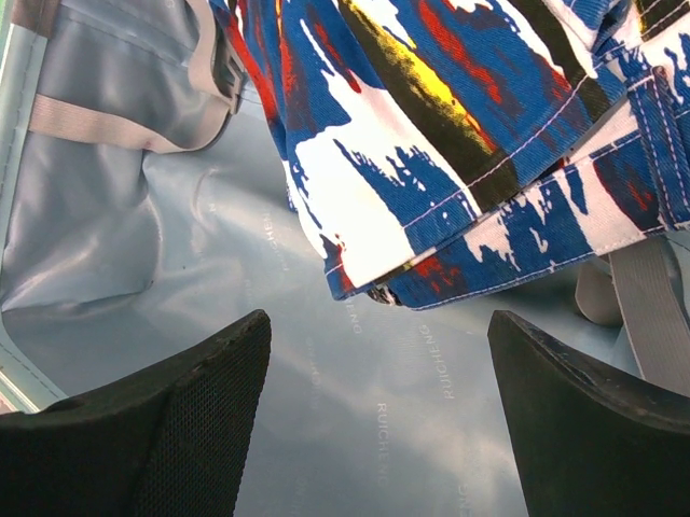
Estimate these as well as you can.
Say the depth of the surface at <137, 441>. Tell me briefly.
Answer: The depth of the surface at <137, 441> is 73 mm.
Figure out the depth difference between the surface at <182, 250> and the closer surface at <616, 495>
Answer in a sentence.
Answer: The additional distance from the camera to the surface at <182, 250>, beyond the surface at <616, 495>, is 301 mm.
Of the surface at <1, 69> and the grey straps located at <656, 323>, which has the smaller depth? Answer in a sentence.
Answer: Of the surface at <1, 69> and the grey straps located at <656, 323>, the one in front from the camera's view is the grey straps located at <656, 323>.
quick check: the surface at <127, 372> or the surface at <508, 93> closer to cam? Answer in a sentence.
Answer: Of the surface at <127, 372> and the surface at <508, 93>, the shallower in depth is the surface at <508, 93>.
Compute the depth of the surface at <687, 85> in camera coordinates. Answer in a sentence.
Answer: The photo places the surface at <687, 85> at a depth of 150 mm.
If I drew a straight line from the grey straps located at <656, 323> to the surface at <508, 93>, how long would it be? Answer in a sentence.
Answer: A straight line from the grey straps located at <656, 323> to the surface at <508, 93> would be 111 mm long.
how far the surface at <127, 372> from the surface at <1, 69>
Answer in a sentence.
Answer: The 3D distance between the surface at <127, 372> and the surface at <1, 69> comes to 196 mm.
